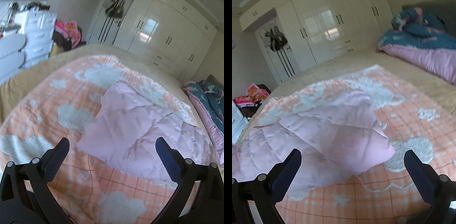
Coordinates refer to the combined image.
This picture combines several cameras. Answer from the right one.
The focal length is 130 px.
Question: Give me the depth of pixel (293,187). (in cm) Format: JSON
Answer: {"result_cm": 23.3}

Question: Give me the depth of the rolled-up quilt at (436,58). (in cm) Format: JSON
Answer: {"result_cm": 48.0}

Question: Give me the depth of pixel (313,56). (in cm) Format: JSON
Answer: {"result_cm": 257.3}

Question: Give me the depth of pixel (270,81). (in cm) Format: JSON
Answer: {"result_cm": 304.4}

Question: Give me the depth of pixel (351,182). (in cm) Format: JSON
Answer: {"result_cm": 25.5}

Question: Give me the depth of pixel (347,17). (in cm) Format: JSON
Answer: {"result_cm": 214.0}

